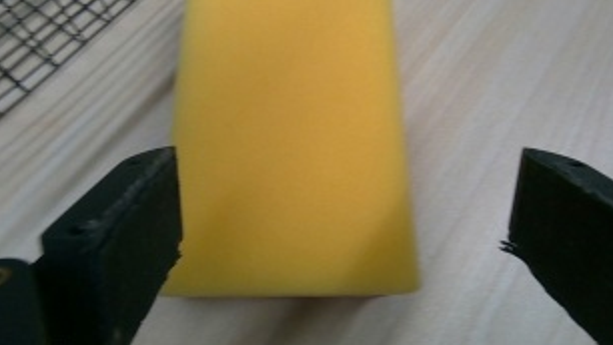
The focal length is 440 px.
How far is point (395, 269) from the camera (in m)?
0.119
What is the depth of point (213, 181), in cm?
12.4
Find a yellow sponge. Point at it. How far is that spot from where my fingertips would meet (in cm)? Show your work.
Where the fingertips would meet: pixel (345, 171), depth ≈ 11.4 cm
Yellow sponge: pixel (289, 119), depth ≈ 13.1 cm
Ahead = object depth - fingertip depth = 13.1 - 11.4 = 1.7 cm
Right of the fingertips ≈ -1.5 cm
Down from the fingertips ≈ -1.4 cm
Straight-line distance = sqrt(ahead^2 + right^2 + down^2) = sqrt(1.7^2 + (-1.5)^2 + (-1.4)^2) = 2.7 cm
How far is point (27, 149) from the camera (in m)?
0.150
